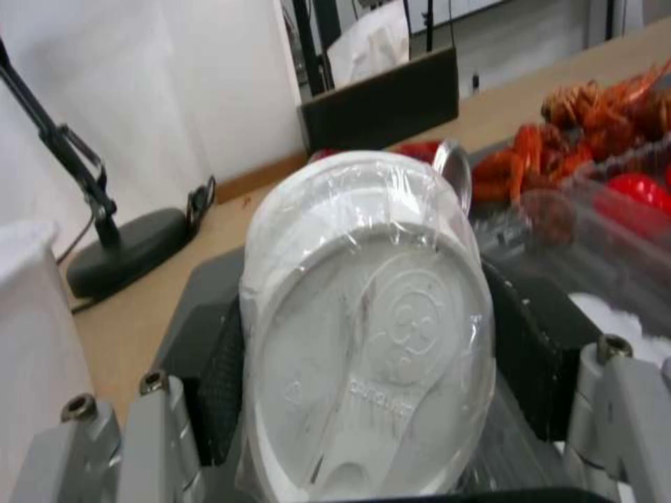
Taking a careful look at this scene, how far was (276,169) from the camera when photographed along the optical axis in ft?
1.771

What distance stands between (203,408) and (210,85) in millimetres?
485

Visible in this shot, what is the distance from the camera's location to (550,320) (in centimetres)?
9.5

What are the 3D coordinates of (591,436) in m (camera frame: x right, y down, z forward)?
(0.063, 0.033, 0.083)

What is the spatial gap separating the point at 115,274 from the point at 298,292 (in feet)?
1.190

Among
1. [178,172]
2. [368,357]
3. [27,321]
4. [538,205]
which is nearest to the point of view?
[368,357]

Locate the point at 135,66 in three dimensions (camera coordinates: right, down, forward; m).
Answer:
(-0.299, -0.214, 0.508)

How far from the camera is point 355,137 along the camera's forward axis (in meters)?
0.477

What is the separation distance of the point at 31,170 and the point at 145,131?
0.594ft

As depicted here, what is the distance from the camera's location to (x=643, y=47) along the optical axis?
0.503 metres

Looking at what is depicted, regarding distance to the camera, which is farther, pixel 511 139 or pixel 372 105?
pixel 372 105

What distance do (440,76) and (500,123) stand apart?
10.3 centimetres

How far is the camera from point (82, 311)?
36.3 cm

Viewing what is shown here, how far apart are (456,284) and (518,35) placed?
10.130 feet

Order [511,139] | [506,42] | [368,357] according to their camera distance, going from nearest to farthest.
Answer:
[368,357] < [511,139] < [506,42]

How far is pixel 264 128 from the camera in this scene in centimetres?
52.6

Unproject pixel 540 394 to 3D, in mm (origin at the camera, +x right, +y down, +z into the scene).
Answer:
(57, 29, 93)

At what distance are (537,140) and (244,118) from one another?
1.320ft

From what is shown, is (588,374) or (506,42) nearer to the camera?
(588,374)

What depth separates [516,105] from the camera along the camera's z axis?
472 millimetres

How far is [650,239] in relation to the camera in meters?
0.146

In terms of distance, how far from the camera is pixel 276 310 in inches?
3.97

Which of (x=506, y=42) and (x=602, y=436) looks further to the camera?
(x=506, y=42)
